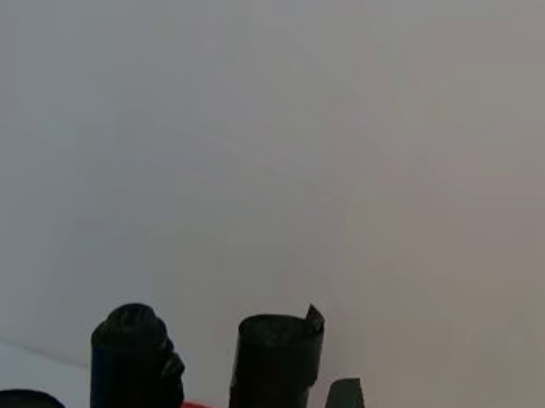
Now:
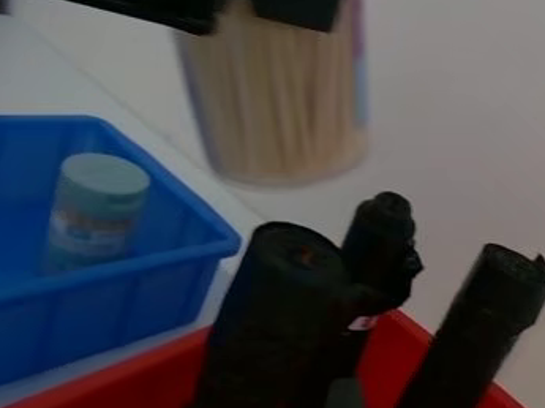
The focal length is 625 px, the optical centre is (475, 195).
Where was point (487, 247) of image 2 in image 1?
[245, 323]
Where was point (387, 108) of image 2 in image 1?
[132, 203]
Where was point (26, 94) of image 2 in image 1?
out of view
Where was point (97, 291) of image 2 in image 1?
out of view
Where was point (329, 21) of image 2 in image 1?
moved
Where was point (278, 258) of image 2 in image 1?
out of view
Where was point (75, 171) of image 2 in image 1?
out of view
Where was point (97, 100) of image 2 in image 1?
out of view
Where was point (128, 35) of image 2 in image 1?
out of view
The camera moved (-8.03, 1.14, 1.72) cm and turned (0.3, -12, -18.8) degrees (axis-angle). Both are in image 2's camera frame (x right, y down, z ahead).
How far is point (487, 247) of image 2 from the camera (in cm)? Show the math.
Match in image 1: (245, 323)
Lens distortion: small
With the camera's turn undone = (245, 323) rotated by (-0.3, 12, 18.8) degrees = (355, 263)
Parallax in x = 355 − 487 = -132 px
Pixels from centre = 355 − 475 = -120 px
Depth = (focal length × move right − pixels from centre × move ahead) / parallax = (625 × (-8.03) − (-120) × 1.72) / (-132) = (-5018.75 − (-206.4)) / (-132) = -4812.35 / (-132) = 36.5 cm
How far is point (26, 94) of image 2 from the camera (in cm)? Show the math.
Match in image 1: out of view, so can't triangulate
Depth ≈ 58.4 cm
